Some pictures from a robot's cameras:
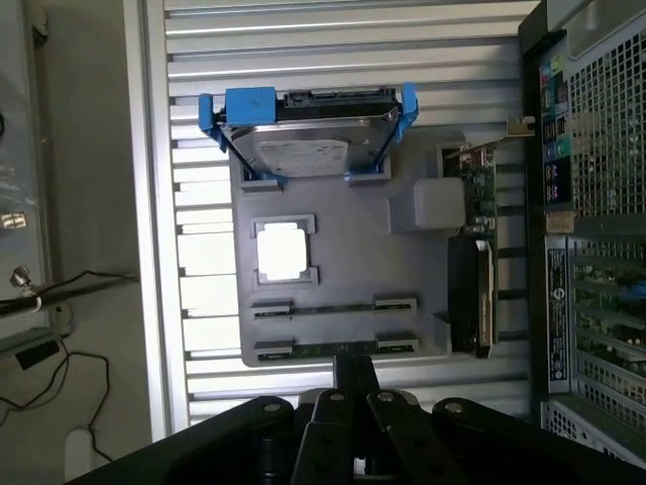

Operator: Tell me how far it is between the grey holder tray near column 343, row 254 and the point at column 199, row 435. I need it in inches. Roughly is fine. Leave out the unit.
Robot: 11
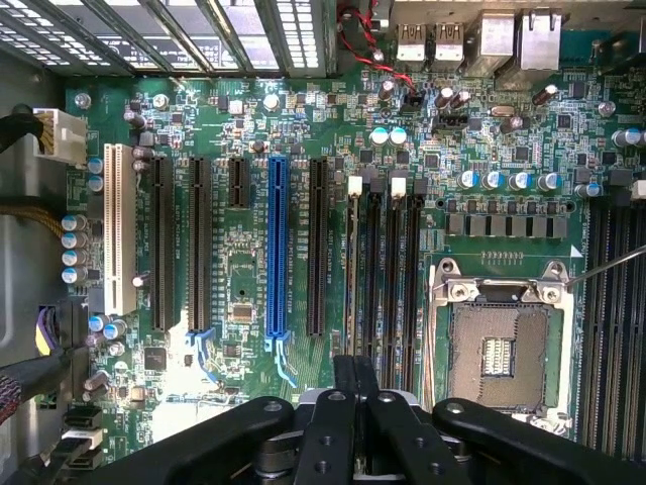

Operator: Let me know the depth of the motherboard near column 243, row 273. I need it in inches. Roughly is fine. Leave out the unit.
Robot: 8
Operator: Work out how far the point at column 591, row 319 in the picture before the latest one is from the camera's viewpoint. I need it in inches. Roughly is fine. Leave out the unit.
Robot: 13
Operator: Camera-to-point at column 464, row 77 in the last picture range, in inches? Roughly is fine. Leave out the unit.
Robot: 8
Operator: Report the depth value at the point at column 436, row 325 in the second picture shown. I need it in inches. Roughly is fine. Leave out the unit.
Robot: 8
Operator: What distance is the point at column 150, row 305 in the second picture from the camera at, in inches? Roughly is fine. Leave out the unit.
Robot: 8
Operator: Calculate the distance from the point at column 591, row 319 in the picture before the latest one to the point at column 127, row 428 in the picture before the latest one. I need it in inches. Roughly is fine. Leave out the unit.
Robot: 52
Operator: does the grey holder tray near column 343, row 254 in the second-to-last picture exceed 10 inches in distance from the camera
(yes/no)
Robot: yes
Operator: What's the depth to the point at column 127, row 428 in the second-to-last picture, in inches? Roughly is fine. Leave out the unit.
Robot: 48
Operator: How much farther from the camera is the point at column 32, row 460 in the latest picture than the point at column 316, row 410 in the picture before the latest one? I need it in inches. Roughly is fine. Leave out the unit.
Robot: 4
